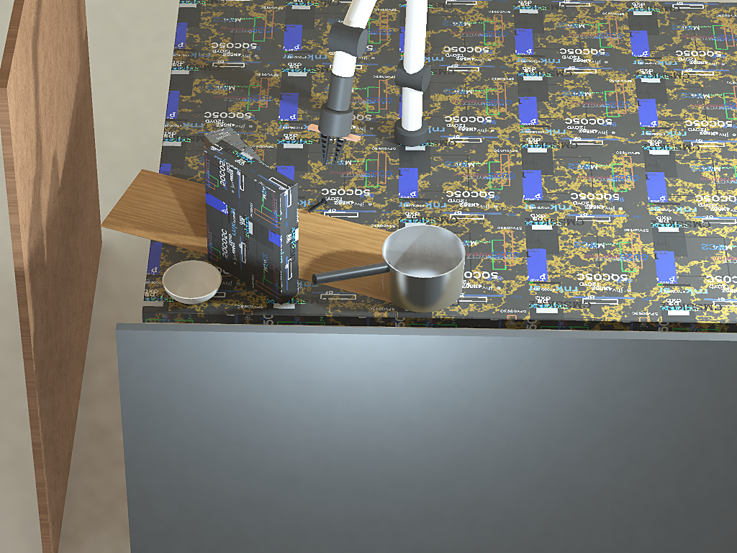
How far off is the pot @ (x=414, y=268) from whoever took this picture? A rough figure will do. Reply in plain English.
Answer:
The depth of the pot @ (x=414, y=268) is 536 cm.
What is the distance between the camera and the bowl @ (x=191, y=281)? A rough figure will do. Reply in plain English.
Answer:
Along the camera's viewing axis, the bowl @ (x=191, y=281) is 532 cm out.
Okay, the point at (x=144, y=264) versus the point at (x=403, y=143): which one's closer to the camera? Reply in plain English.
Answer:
Of the two, the point at (x=144, y=264) and the point at (x=403, y=143), the one nearest the camera is the point at (x=403, y=143).
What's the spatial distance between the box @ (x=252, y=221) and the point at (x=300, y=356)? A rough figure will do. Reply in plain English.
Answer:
Taking depth into account, the box @ (x=252, y=221) and the point at (x=300, y=356) are 44 cm apart.
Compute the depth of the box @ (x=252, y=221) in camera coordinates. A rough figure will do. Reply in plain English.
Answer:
The image puts the box @ (x=252, y=221) at a depth of 520 cm.
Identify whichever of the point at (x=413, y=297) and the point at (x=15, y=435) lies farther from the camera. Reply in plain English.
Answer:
Seen from the camera, of the point at (x=413, y=297) and the point at (x=15, y=435) the further one is the point at (x=15, y=435).
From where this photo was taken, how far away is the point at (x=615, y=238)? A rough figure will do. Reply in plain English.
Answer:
The point at (x=615, y=238) appears at a camera distance of 545 cm.
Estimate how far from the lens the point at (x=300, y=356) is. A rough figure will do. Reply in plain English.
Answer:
The point at (x=300, y=356) is at a depth of 486 cm.
